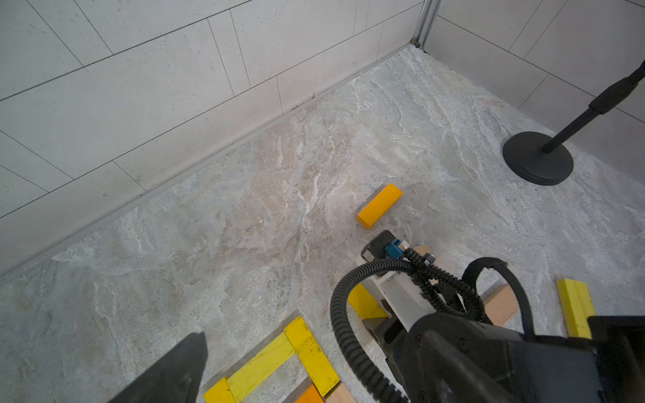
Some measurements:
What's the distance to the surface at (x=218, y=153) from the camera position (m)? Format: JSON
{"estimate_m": 0.460}
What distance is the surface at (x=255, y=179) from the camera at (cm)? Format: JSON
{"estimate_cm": 43.1}
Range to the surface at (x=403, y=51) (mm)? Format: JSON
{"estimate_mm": 599}
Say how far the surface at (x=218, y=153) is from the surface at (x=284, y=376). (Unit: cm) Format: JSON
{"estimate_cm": 38.7}
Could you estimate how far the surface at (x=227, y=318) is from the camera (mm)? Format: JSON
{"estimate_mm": 328}
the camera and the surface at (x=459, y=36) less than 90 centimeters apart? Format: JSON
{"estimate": true}
